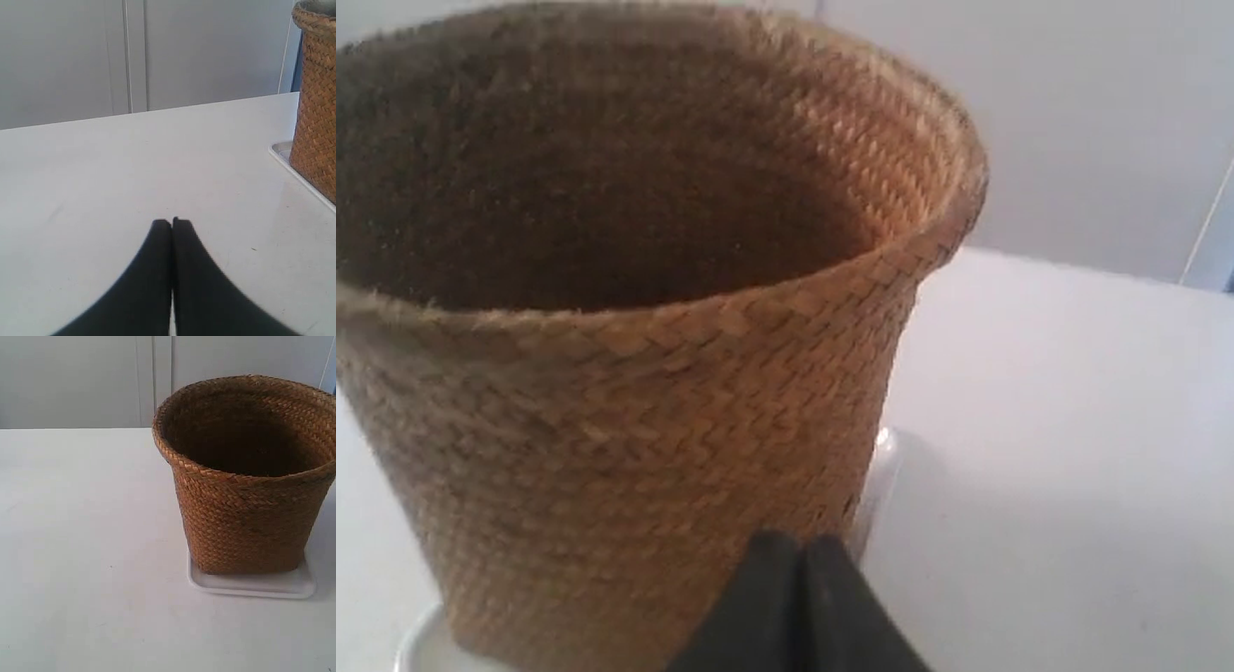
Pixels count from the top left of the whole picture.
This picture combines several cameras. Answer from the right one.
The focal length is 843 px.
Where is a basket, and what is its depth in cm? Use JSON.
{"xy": [610, 374], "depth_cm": 21.9}
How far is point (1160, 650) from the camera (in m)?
0.42
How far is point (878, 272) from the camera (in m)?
0.24
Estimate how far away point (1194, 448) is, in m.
0.54
